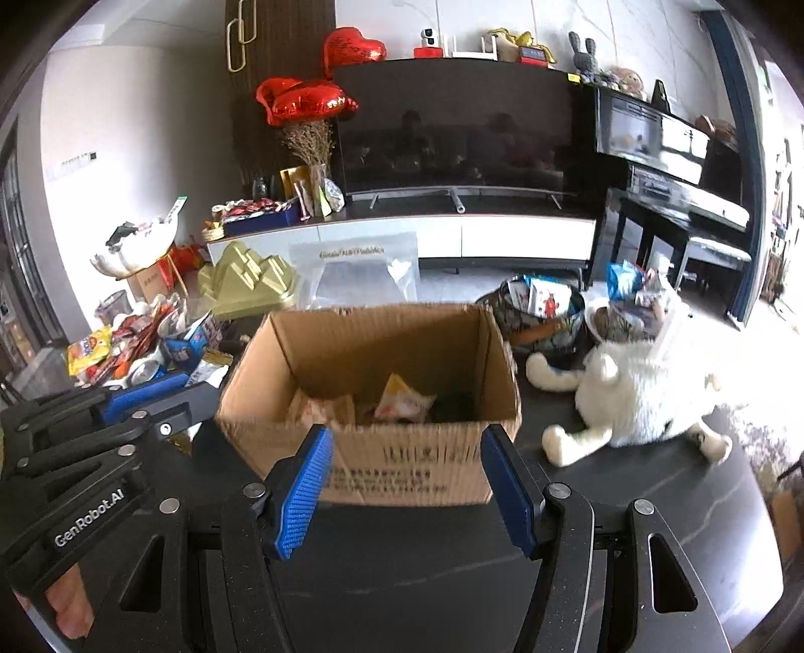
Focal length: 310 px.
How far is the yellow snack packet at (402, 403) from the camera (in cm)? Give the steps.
Physical size ≈ 5.7 cm
Edges: (381, 395), (426, 414)
Size in the image = √((426 - 381)² + (414 - 395)²) = 49 px
Distance = focal length · physical size / size in the image = 310 · 5.7 / 49 = 36.1 cm
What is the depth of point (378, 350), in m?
0.34
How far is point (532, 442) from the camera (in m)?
0.34
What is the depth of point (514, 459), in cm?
9.1
